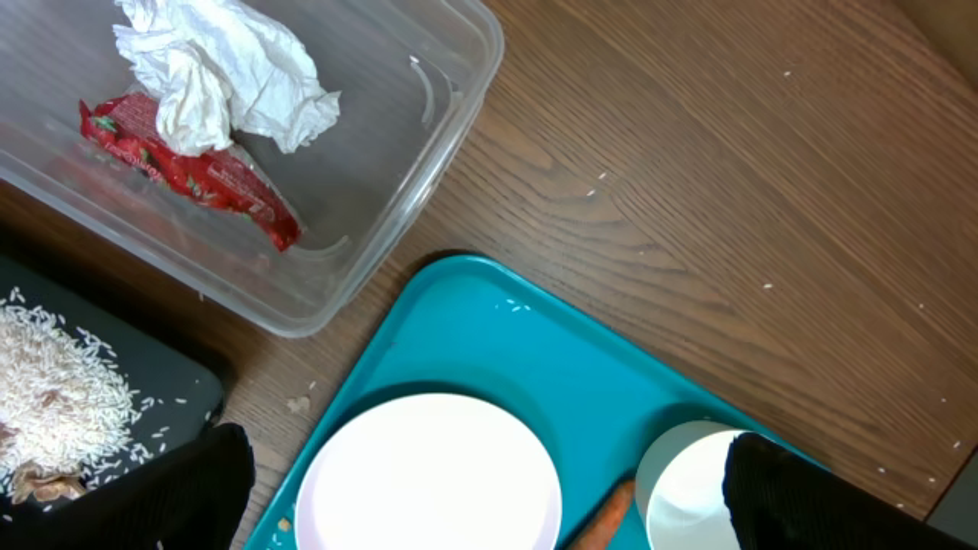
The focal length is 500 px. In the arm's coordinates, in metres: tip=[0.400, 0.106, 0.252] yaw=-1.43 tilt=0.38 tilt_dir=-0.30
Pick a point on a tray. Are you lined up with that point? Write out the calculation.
Tray: at (480, 338)
Going straight down, the gripper lands at: (428, 282)
Offset right in the image ≈ 0.038 m
Offset up in the image ≈ -0.042 m
Image right, in the arm's axes = (cos(yaw), sin(yaw)) = (cos(-1.43), sin(-1.43)) = (0.140, -0.990)
Image up, in the arm's axes = (-sin(yaw), cos(yaw)) = (0.990, 0.140)
Move = offset right × image right + offset up × image up = 0.038 × (0.140, -0.990) + (-0.042) × (0.990, 0.140) = (-0.036, -0.044) m
New position = tip + move = (0.400, 0.106) + (-0.036, -0.044) = (0.364, 0.062) m
Distance to move = √((-0.036)² + (-0.044)²) = 0.057 m
Lined up (within 0.02 m)? 0.057 ≥ 0.02, so no
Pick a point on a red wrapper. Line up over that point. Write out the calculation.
Red wrapper: at (216, 177)
Going straight down, the gripper lands at: (428, 282)
Offset right in the image ≈ -0.124 m
Offset up in the image ≈ 0.066 m
Image right, in the arm's axes = (cos(yaw), sin(yaw)) = (cos(-1.43), sin(-1.43)) = (0.140, -0.990)
Image up, in the arm's axes = (-sin(yaw), cos(yaw)) = (0.990, 0.140)
Move = offset right × image right + offset up × image up = -0.124 × (0.140, -0.990) + 0.066 × (0.990, 0.140) = (0.048, 0.132) m
New position = tip + move = (0.400, 0.106) + (0.048, 0.132) = (0.448, 0.238) m
Distance to move = √(0.048² + 0.132²) = 0.140 m
Lined up to begin with (within 0.02 m)? 0.140 ≥ 0.02, so no
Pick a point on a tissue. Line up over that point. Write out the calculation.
Tissue: at (222, 63)
Going straight down, the gripper lands at: (428, 282)
Offset right in the image ≈ -0.114 m
Offset up in the image ≈ 0.128 m
Image right, in the arm's axes = (cos(yaw), sin(yaw)) = (cos(-1.43), sin(-1.43)) = (0.140, -0.990)
Image up, in the arm's axes = (-sin(yaw), cos(yaw)) = (0.990, 0.140)
Move = offset right × image right + offset up × image up = -0.114 × (0.140, -0.990) + 0.128 × (0.990, 0.140) = (0.111, 0.131) m
New position = tip + move = (0.400, 0.106) + (0.111, 0.131) = (0.511, 0.237) m
Distance to move = √(0.111² + 0.131²) = 0.172 m
Lined up to begin with (within 0.02 m)? 0.172 ≥ 0.02, so no
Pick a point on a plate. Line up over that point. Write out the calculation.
Plate: at (433, 474)
Going straight down, the gripper lands at: (428, 282)
Offset right in the image ≈ 0.002 m
Offset up in the image ≈ -0.142 m
Image right, in the arm's axes = (cos(yaw), sin(yaw)) = (cos(-1.43), sin(-1.43)) = (0.140, -0.990)
Image up, in the arm's axes = (-sin(yaw), cos(yaw)) = (0.990, 0.140)
Move = offset right × image right + offset up × image up = 0.002 × (0.140, -0.990) + (-0.142) × (0.990, 0.140) = (-0.140, -0.022) m
New position = tip + move = (0.400, 0.106) + (-0.140, -0.022) = (0.260, 0.084) m
Distance to move = √((-0.140)² + (-0.022)²) = 0.142 m
Lined up to begin with (within 0.02 m)? 0.142 ≥ 0.02, so no
